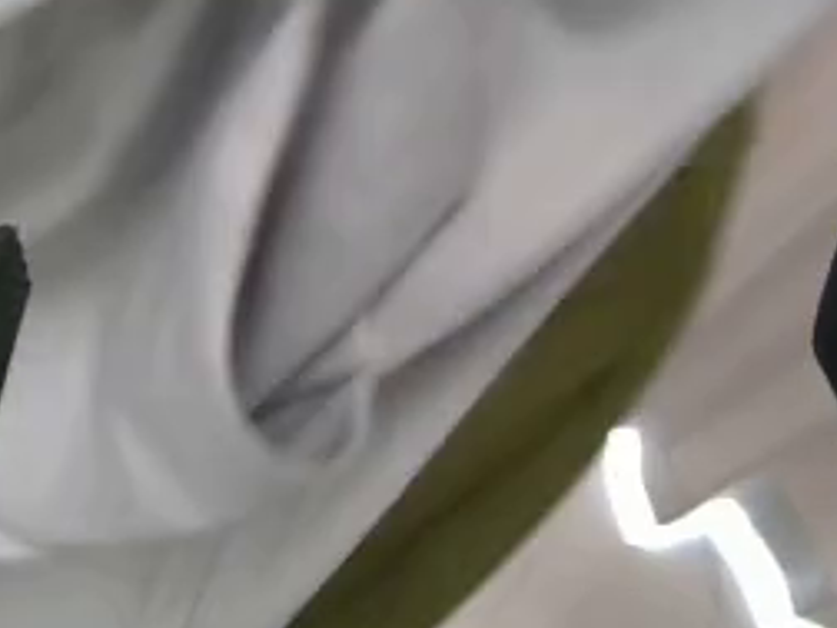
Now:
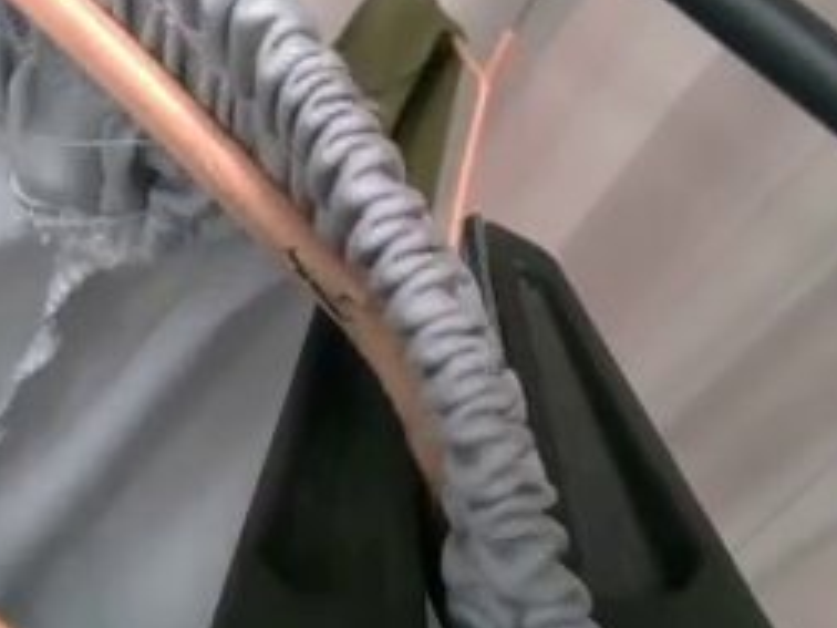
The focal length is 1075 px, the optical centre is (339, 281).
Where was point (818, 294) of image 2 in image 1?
out of view
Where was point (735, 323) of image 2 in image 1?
out of view
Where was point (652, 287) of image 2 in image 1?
out of view
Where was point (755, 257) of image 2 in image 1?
out of view
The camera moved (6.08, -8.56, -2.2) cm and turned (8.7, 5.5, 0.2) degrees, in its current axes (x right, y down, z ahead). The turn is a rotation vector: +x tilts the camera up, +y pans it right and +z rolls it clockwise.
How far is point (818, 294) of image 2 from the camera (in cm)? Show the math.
Same point in image 1: out of view, so can't triangulate
Estimated depth ≈ 100.3 cm
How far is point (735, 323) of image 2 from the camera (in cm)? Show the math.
Same point in image 1: out of view, so can't triangulate
Estimated depth ≈ 106.3 cm
